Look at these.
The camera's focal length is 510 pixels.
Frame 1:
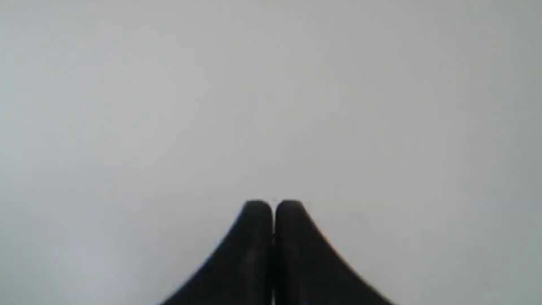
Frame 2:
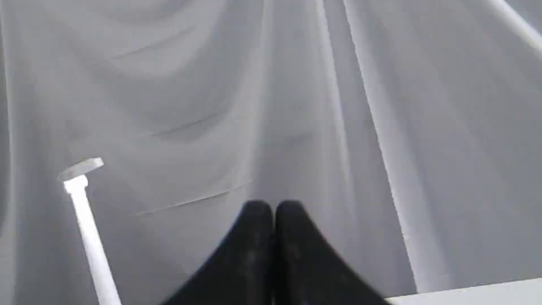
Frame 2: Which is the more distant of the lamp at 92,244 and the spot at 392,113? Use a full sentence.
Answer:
Between the lamp at 92,244 and the spot at 392,113, the more distant from the lens is the spot at 392,113.
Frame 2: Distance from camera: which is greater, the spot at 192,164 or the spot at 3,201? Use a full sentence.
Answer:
In terms of distance to the camera, between the spot at 192,164 and the spot at 3,201 the larger belongs to the spot at 3,201.
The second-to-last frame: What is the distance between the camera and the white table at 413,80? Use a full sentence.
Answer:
Measured from the camera, the white table at 413,80 is 0.28 meters away.
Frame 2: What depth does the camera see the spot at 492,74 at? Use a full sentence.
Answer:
From where the picture was taken, the spot at 492,74 is about 1.28 meters away.
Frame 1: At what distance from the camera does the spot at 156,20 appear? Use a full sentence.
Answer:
In camera coordinates, the spot at 156,20 has a depth of 0.33 meters.
